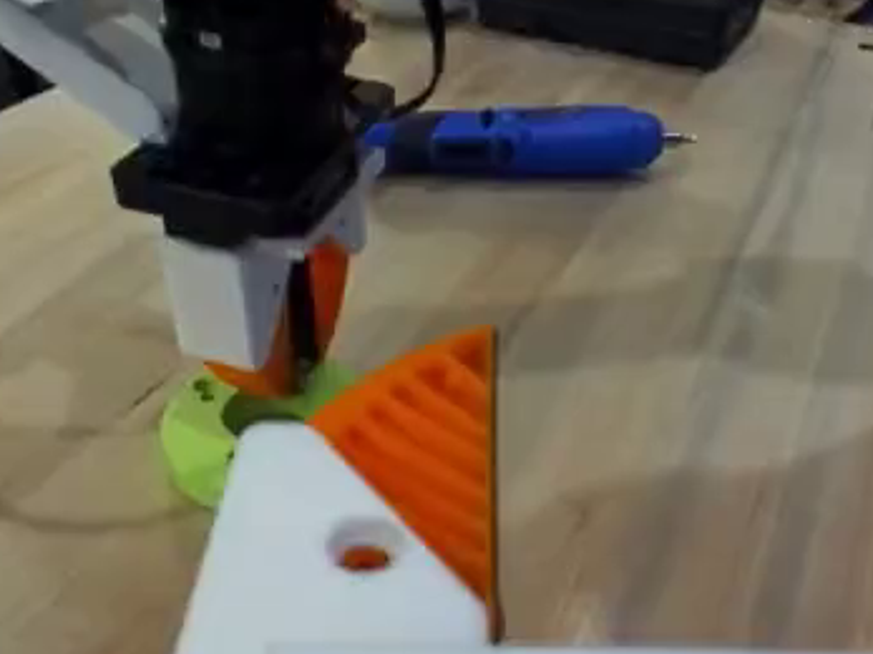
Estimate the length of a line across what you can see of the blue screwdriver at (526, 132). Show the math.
Real size ~ 4.6 cm
Endpoints: (526, 106), (528, 176)
Size in pixels = sqrt((528 - 526)**2 + (176 - 106)**2) = 70 px
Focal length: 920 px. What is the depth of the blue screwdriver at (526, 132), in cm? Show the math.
Depth = focal length * real size / size in pixels = 920 * 4.6 / 70 = 60.5 cm
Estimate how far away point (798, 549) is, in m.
0.37
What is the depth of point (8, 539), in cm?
36.1
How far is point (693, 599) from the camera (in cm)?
34.6
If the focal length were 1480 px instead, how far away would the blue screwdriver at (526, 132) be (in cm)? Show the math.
Depth = focal length * real size / size in pixels = 1480 * 4.6 / 70 = 97.3 cm
